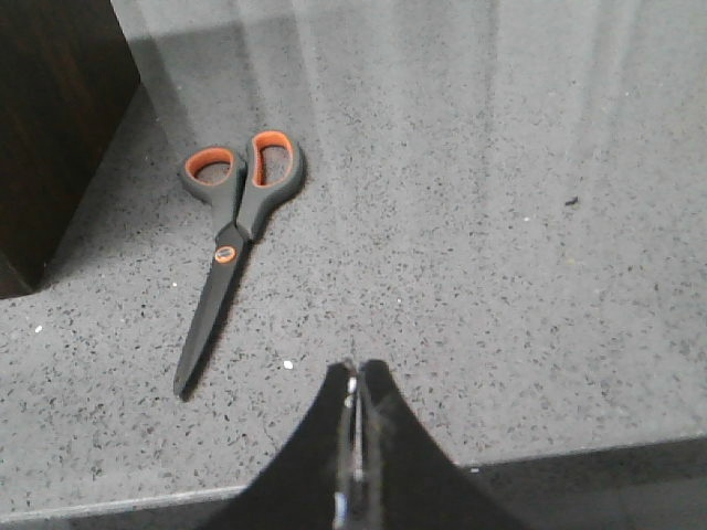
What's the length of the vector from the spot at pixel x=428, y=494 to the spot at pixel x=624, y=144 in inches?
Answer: Roughly 12.3 inches.
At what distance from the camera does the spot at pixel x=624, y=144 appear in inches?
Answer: Roughly 12.8 inches.
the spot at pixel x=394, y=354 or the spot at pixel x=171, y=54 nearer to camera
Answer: The spot at pixel x=394, y=354.
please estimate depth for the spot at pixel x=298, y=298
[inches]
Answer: Roughly 10.5 inches.
